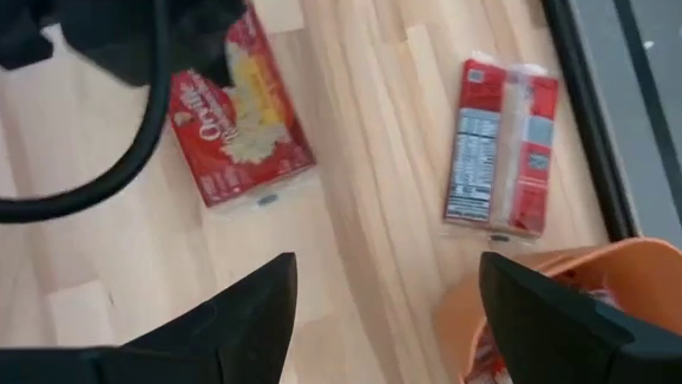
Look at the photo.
<question>Tell me: right or left, which direction moves the gripper away from the black frame rail at pixel x=584, y=117?
1: left 2: right</question>
<answer>1: left</answer>
<question>The black frame rail at pixel x=584, y=117 is the goal: which vertical direction on screen gets the basket at pixel x=620, y=282 there?
1: up 2: down</question>
<answer>1: up</answer>
<question>Which way, right or left, must a person slide the basket at pixel x=620, y=282 in this image to put it in line with the gripper?
1: left 2: right</question>
<answer>1: left</answer>
